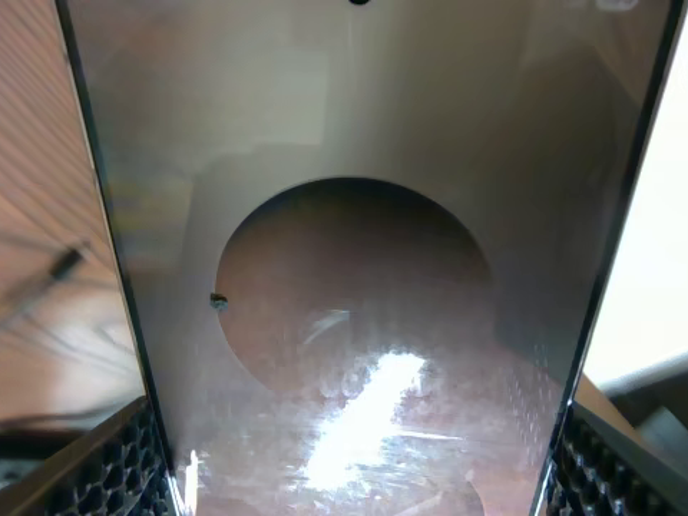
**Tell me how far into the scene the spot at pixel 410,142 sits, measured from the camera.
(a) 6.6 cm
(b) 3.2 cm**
a

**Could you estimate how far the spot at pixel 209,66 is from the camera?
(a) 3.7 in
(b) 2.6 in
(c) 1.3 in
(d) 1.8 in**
b

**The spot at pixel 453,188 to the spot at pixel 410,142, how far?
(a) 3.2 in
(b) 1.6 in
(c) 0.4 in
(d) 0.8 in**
c

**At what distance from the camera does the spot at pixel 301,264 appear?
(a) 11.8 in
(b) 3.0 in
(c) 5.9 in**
b

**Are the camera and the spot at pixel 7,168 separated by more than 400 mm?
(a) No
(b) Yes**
a

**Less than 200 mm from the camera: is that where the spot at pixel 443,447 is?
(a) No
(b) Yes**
b

